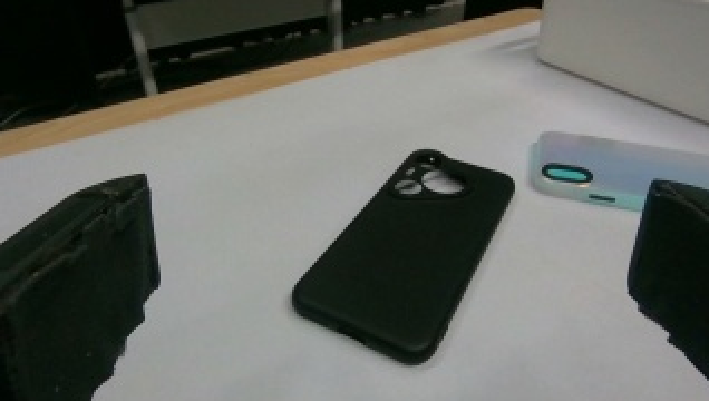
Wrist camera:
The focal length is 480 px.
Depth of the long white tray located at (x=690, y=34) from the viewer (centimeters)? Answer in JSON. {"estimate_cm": 37.9}
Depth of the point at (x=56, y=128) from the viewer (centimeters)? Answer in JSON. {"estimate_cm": 43.3}
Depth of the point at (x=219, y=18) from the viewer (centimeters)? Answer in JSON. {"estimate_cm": 167.1}
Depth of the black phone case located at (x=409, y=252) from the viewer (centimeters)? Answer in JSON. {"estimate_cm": 26.6}
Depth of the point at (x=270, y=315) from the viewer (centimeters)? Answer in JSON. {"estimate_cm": 24.5}
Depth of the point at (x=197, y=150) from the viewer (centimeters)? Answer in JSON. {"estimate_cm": 37.3}
